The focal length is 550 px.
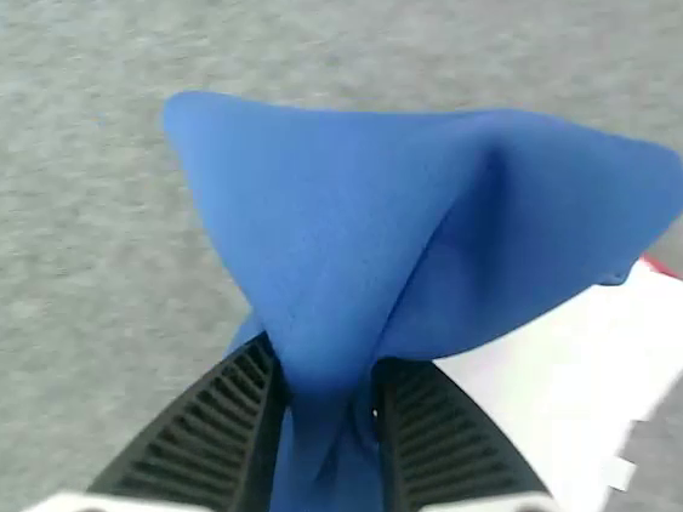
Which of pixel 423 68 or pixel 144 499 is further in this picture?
pixel 423 68

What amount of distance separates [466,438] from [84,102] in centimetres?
36.0

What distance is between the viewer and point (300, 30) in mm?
399

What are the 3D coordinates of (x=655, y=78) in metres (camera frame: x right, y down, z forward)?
(0.246, -0.139, 0.415)

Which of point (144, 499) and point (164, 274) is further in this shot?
point (164, 274)

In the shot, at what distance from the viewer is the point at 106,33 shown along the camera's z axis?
0.385 m

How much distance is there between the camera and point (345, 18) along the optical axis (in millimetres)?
405

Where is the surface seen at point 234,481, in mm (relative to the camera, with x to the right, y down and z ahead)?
(-16, 34, 85)

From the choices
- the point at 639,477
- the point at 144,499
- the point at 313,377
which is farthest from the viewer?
the point at 639,477

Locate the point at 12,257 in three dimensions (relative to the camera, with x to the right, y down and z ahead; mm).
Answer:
(-195, 1, 337)

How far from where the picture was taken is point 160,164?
36.1 centimetres

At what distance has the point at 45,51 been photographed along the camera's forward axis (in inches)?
14.85

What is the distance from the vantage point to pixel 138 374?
325mm

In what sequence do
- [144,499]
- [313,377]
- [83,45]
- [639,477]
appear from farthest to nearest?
[83,45] → [639,477] → [313,377] → [144,499]

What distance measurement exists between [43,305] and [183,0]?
0.231 meters

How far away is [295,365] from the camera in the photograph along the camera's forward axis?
12.4cm

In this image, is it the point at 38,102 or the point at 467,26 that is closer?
the point at 38,102

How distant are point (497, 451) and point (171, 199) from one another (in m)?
0.305

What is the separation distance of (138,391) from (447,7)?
346 millimetres

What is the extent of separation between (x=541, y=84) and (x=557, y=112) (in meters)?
0.025

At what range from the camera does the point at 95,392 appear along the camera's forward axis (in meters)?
0.320

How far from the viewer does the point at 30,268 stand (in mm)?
336

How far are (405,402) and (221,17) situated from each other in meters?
0.366
